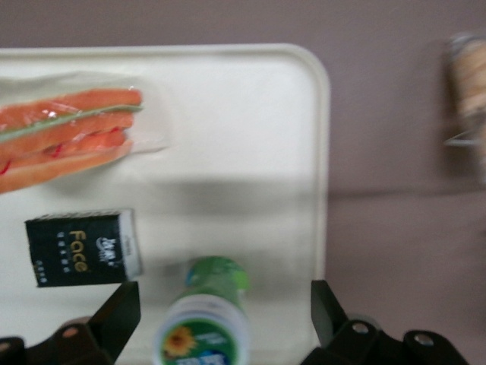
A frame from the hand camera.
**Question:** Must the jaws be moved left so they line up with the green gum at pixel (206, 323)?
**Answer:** yes

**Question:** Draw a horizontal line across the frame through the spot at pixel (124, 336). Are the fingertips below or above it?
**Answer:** above

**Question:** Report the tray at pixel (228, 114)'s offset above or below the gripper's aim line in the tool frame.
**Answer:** 9.6 centimeters up

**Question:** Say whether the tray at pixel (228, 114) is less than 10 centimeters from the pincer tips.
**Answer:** no

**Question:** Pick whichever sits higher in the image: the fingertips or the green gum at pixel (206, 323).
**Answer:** the fingertips

